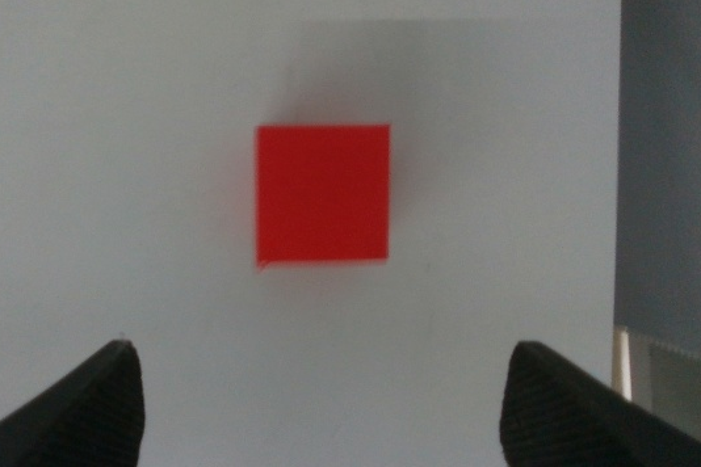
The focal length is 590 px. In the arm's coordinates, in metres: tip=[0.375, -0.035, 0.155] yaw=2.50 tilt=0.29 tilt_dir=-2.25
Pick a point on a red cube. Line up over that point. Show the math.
Red cube: pixel (323, 163)
Spot straight below the gripper: (301, 277)
Gap right in the picture ≈ 0.006 m
Gap up in the picture ≈ 0.049 m
Picture right, in the arm's axes = (cos(yaw), sin(yaw)) = (cos(2.50), sin(2.50)) = (-0.801, 0.598)
Picture up, in the arm's axes = (-sin(yaw), cos(yaw)) = (-0.598, -0.801)
Move = gap right * picture right + gap up * picture up = 0.006 * (-0.801, 0.598) + 0.049 * (-0.598, -0.801) = (-0.034, -0.036) m
Target = tip + move = (0.375, -0.035) + (-0.034, -0.036) = (0.341, -0.071) m
Distance to move = sqrt((-0.034)^2 + (-0.036)^2) = 0.050 m
Lined up before the move (within 0.02 m)? 0.050 >= 0.02, so no
